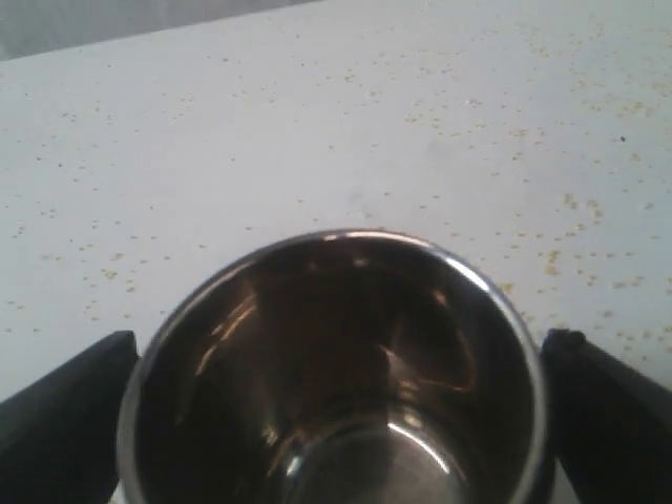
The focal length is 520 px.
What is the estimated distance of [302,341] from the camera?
12.1 cm

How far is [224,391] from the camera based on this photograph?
0.108 m

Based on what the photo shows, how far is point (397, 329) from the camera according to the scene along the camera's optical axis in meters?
0.119

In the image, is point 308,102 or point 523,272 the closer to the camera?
point 523,272

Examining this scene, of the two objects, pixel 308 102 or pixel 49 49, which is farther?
pixel 49 49

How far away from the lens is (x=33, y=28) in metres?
0.506

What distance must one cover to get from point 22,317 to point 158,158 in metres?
0.112

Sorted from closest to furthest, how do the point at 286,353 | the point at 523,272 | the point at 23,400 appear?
1. the point at 23,400
2. the point at 286,353
3. the point at 523,272

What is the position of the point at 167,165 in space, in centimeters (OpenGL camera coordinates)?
(-9.1, 3.5, -28.3)

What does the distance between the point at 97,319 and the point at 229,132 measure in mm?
134

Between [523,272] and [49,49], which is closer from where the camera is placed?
[523,272]

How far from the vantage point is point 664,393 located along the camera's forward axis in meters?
0.087

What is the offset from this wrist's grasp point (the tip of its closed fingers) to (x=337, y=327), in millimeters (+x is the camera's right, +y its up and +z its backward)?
(-1, 9, -2)

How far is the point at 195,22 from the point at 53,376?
47.7 cm

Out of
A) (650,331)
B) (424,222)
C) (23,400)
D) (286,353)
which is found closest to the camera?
(23,400)

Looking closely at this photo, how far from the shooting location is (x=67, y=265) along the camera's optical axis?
0.232 metres

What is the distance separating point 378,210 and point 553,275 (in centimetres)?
7.5

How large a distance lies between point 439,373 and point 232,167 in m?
0.183

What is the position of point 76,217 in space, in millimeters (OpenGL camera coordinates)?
(-129, 5, -259)

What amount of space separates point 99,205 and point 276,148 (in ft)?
0.310

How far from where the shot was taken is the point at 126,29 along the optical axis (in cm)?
51.0

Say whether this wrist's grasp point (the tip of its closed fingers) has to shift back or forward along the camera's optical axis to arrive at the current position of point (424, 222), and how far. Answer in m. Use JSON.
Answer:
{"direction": "forward", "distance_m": 0.095}

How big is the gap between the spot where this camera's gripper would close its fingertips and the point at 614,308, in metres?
0.107

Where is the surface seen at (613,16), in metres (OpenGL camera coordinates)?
(0.178, 0.136, -0.333)

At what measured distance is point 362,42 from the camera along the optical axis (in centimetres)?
36.1

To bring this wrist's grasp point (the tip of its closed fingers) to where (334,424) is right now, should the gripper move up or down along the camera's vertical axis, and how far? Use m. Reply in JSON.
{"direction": "down", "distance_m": 0.019}

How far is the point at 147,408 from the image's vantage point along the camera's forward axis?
0.283 feet
